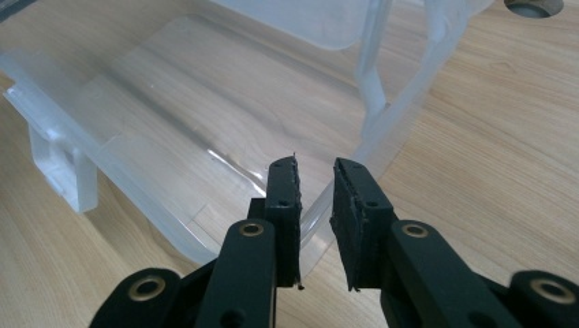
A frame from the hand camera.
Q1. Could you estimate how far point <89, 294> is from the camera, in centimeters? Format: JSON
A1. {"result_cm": 20.6}

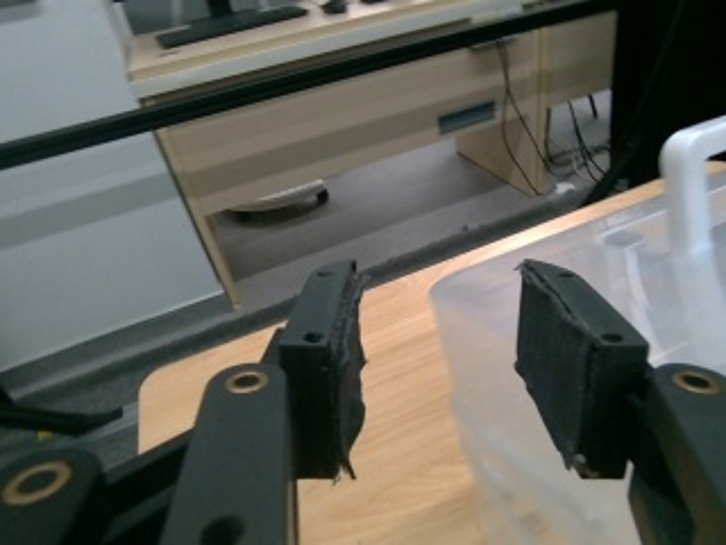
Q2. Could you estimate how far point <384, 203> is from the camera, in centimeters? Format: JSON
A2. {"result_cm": 196.9}

